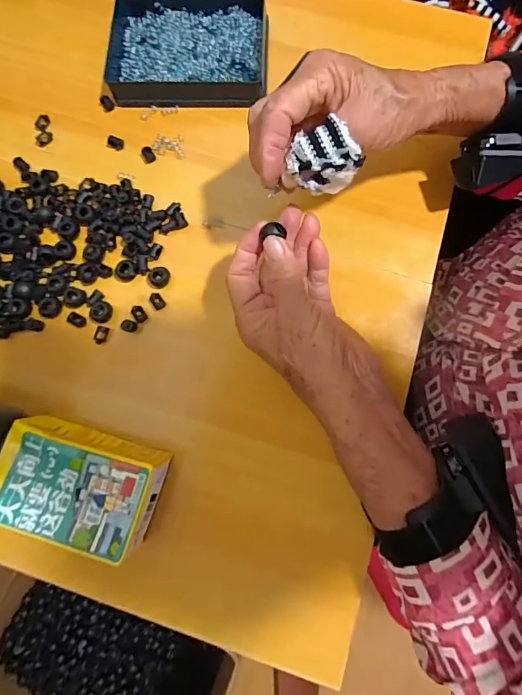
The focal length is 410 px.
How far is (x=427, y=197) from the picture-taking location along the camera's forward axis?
0.34 m

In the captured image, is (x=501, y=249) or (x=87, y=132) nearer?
(x=501, y=249)

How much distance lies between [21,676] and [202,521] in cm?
68.9

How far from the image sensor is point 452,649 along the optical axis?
257 mm

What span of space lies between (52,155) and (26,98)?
0.08 m

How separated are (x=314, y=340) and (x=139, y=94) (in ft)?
0.97

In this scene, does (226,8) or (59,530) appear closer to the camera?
(59,530)

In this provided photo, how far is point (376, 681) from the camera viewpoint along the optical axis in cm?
81.0

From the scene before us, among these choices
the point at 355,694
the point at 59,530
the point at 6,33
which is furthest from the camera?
the point at 355,694

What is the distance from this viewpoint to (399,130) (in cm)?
23.4

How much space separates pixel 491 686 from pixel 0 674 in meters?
0.84

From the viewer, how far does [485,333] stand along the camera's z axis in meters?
0.29

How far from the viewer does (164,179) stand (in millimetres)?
365

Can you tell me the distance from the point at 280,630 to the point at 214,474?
11.2 cm

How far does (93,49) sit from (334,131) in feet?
1.04

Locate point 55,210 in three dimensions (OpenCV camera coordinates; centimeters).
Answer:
(-18.1, -12.8, 36.8)

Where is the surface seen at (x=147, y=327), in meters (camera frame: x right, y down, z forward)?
(-0.093, -0.024, 0.361)

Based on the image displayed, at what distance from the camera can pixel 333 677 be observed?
0.33m

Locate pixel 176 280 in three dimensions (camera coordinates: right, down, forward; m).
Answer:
(-0.072, -0.064, 0.363)

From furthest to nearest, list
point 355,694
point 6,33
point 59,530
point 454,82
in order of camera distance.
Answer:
point 355,694 → point 6,33 → point 59,530 → point 454,82

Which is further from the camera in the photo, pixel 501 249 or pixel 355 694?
pixel 355 694

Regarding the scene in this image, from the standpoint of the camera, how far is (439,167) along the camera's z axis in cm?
33.8

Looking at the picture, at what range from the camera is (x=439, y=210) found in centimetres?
34.1
